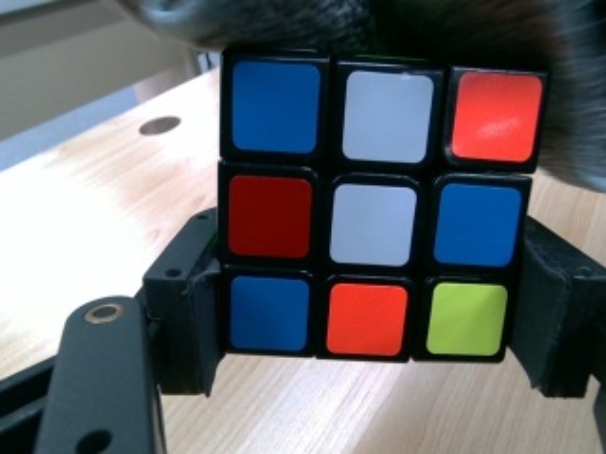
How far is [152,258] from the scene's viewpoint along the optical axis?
29.6 centimetres

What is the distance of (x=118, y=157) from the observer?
16.97 inches

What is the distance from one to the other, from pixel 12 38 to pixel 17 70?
0.095m

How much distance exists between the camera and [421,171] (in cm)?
7.8

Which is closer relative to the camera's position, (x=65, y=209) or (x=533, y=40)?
(x=533, y=40)

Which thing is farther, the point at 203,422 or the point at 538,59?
the point at 203,422

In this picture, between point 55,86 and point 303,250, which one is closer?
point 303,250

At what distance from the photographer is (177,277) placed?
0.247 ft

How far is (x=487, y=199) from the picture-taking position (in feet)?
0.256

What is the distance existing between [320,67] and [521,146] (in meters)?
0.040

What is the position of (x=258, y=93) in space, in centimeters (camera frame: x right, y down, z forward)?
(-0.8, -2.4, 7.5)

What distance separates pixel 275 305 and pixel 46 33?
1.686 meters

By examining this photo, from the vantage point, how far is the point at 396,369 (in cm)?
20.2

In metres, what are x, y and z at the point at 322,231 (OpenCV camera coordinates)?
(0.004, 0.001, 0.081)

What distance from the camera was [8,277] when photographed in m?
0.301

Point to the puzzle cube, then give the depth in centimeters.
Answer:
[372,201], 7.9 centimeters

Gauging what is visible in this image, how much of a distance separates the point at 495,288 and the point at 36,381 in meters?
0.084

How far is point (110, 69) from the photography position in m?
1.584
